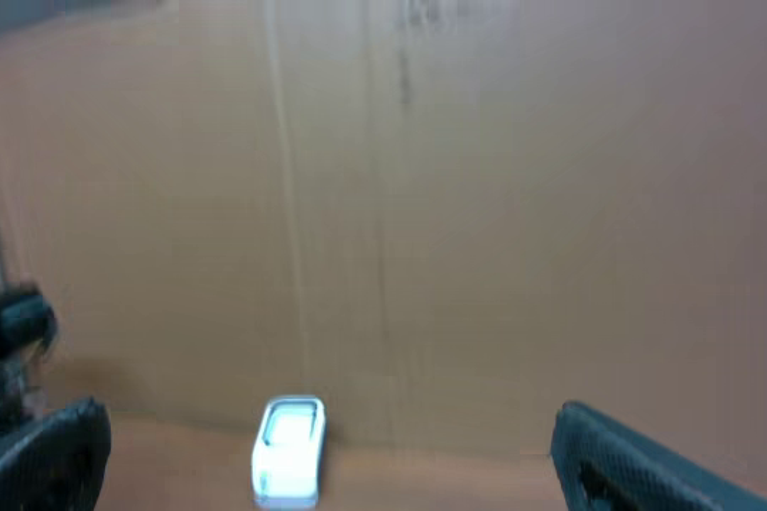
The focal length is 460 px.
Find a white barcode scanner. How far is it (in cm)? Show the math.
Location: (291, 427)
Edges: (254, 448), (319, 455)
Span in the image = sqrt((319 - 254)**2 + (455 - 448)**2) = 65 px
True span ~ 9.2 cm
Distance from the camera = focal length * true span / span in the image = 460 * 9.2 / 65 = 65.1 cm
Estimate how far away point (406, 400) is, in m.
0.697
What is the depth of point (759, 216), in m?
0.511
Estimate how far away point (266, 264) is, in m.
0.745
